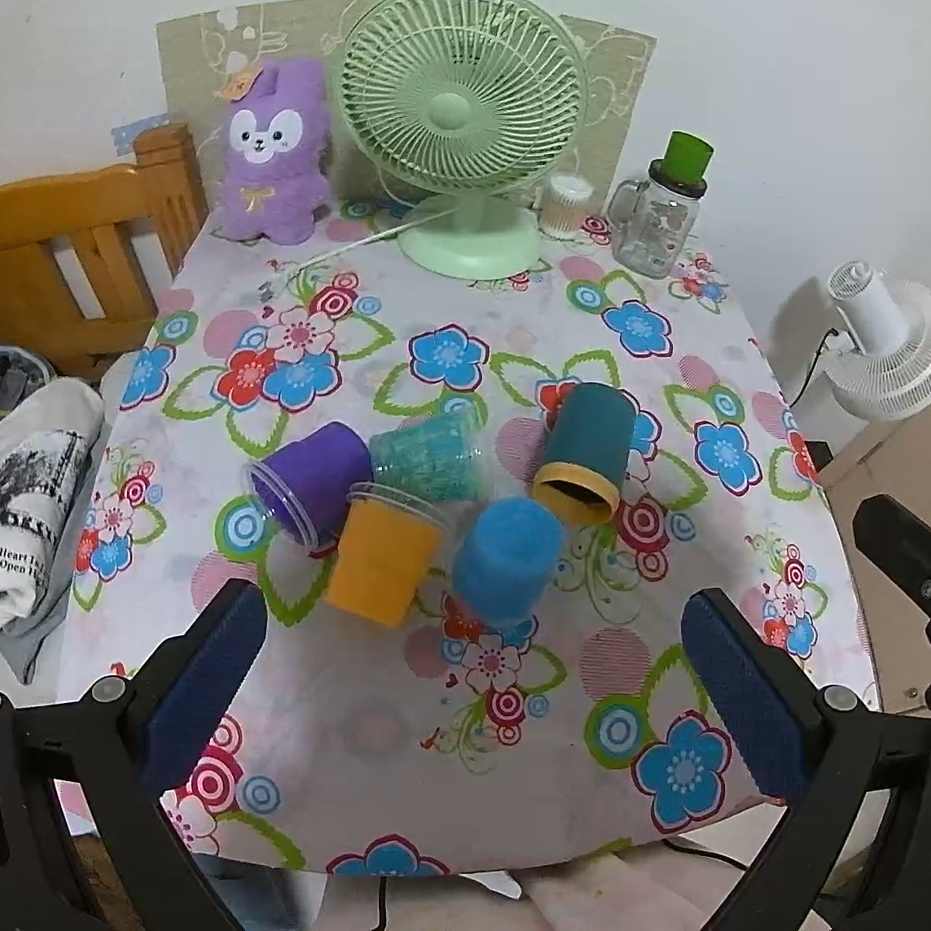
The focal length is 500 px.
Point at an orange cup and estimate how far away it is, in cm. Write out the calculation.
Location: (391, 535)
Endpoints: (358, 615), (404, 492)
Apparent size = √((404 − 358)² + (615 − 492)²) = 131 px
Actual size ≈ 8.2 cm
Distance from the camera = focal length × actual size ÷ apparent size = 500 × 8.2 ÷ 131 = 31.3 cm
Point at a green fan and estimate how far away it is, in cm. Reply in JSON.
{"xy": [463, 87], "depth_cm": 31.7}
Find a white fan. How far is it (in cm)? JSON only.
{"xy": [898, 366], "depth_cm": 59.6}
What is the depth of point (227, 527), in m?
0.353
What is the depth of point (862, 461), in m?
1.177
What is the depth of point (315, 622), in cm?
32.5
